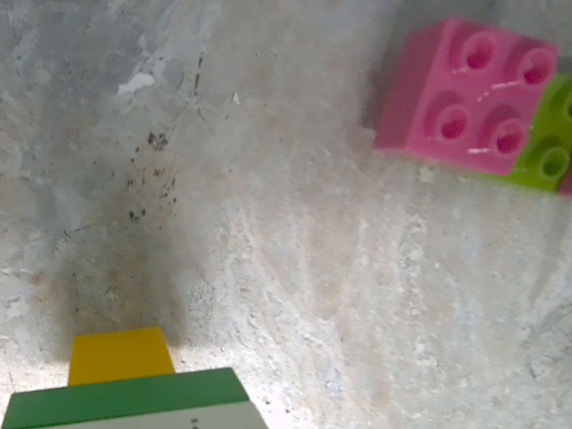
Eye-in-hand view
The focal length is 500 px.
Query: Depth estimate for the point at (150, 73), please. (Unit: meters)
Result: 0.164 m
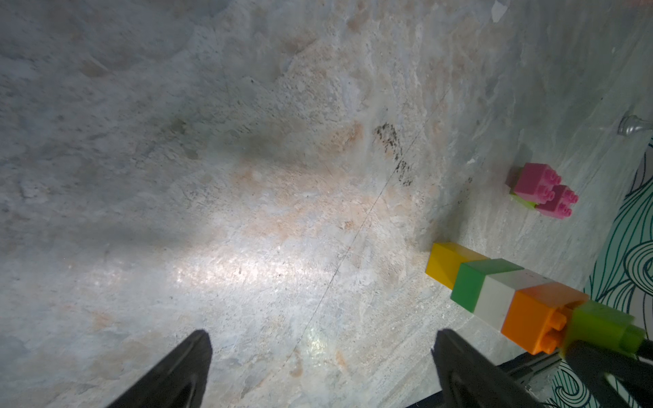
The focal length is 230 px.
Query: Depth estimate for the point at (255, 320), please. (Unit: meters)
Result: 0.160 m
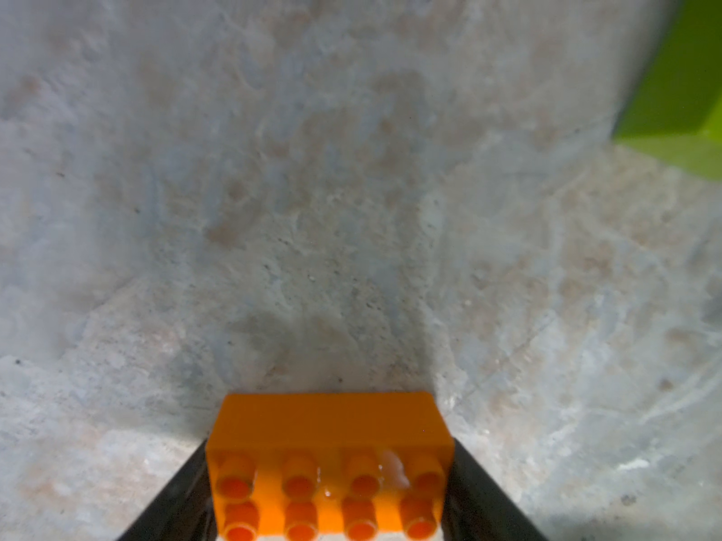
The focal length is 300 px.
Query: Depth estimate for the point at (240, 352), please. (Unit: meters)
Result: 0.088 m
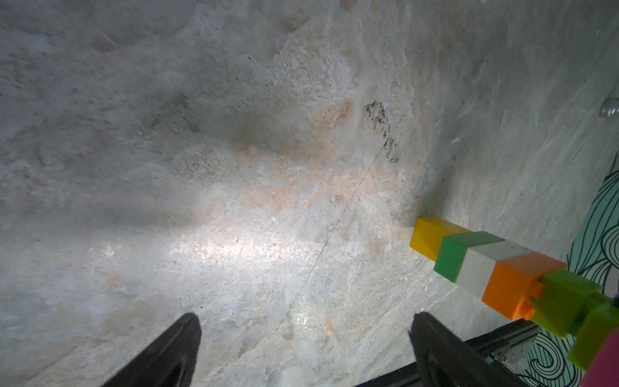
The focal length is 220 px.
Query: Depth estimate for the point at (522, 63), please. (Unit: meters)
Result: 0.230 m
